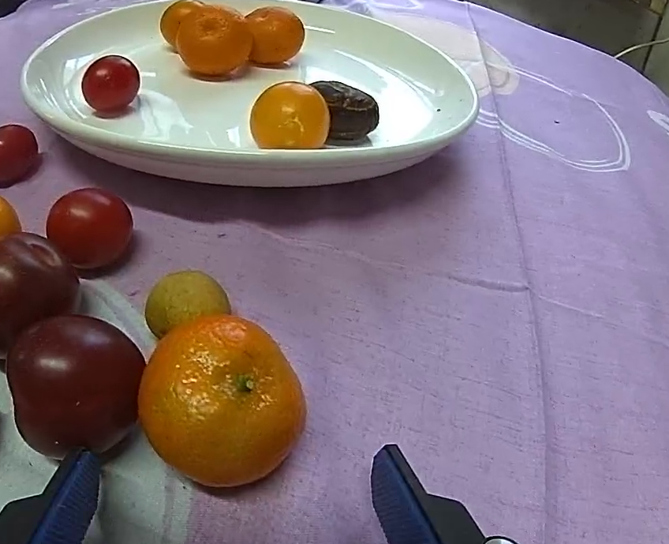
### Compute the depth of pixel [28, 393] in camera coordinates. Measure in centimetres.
It's roughly 9.7 centimetres from the lens.

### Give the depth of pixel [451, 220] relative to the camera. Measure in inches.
It's about 8.6 inches away.

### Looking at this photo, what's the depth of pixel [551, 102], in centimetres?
Somewhere near 34.3 centimetres.

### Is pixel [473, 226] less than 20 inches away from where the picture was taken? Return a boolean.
True

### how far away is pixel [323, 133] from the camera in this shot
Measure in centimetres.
Its depth is about 19.7 centimetres.

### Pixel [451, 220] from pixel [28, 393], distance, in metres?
It's about 0.184 metres.

